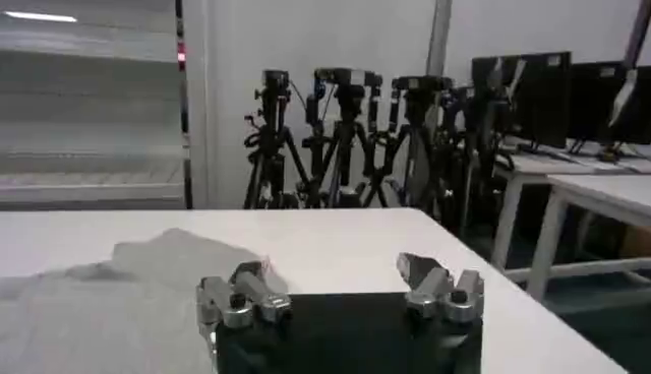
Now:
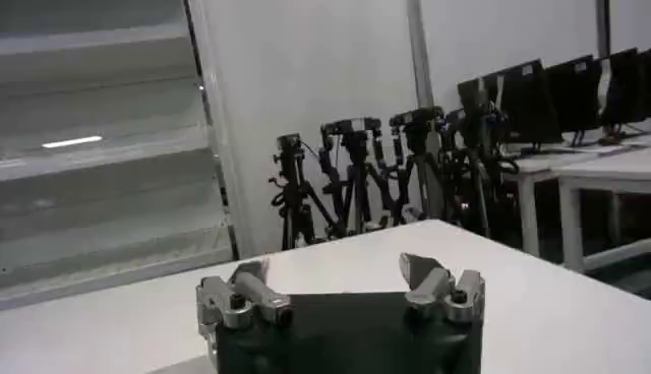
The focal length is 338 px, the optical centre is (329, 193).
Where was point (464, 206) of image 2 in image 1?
[448, 193]
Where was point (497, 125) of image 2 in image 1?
[505, 114]
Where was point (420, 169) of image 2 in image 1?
[413, 142]
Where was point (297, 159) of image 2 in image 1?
[280, 101]
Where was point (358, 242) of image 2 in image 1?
[327, 217]
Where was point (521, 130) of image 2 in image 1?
[524, 124]
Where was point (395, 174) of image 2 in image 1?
[384, 141]
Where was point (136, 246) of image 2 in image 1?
[81, 158]
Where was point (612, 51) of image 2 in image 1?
[639, 63]
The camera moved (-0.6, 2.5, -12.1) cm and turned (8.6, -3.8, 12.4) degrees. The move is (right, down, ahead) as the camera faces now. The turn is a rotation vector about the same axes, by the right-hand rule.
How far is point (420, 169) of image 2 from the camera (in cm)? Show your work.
Match in image 1: (413, 142)
Lens distortion: small
Without the rotation = (413, 142) rotated by (-8.6, 3.8, -12.4) degrees = (428, 173)
Shift in x = 428 - 420 = 8 px, too small to triangulate
Depth ≈ 136.1 cm
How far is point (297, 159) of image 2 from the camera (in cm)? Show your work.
Match in image 1: (280, 101)
Lens distortion: small
Without the rotation = (280, 101) rotated by (-8.6, 3.8, -12.4) degrees = (291, 164)
Shift in x = 291 - 297 = -6 px, too small to triangulate
Depth ≈ 112.3 cm
